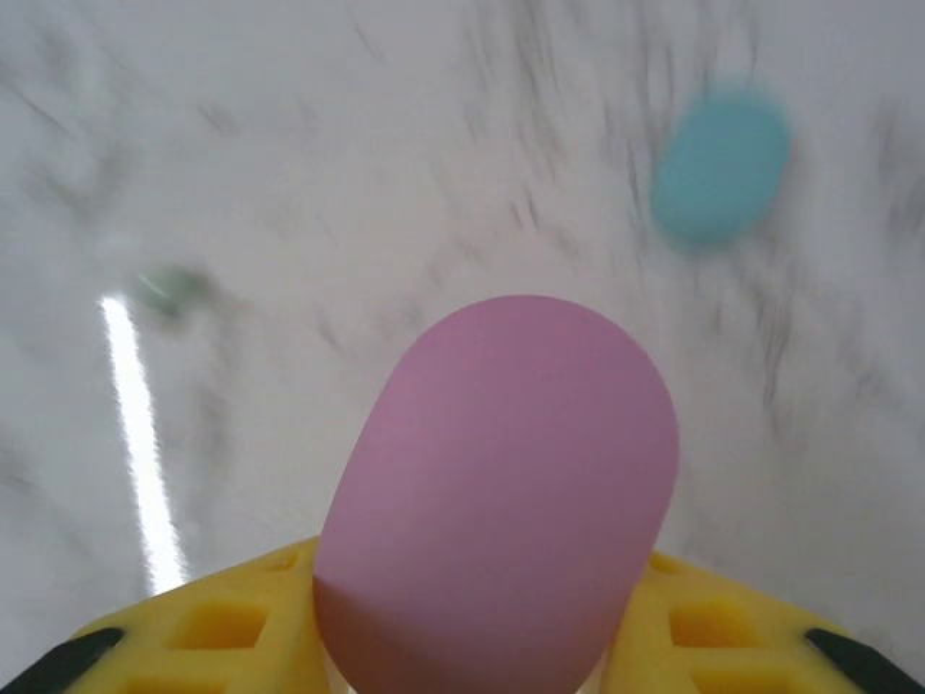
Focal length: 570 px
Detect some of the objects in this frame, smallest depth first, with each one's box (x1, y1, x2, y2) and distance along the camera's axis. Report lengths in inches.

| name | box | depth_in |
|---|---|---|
| teal oval object | [650, 88, 791, 246] | 7.9 |
| small green object | [136, 265, 210, 320] | 8.8 |

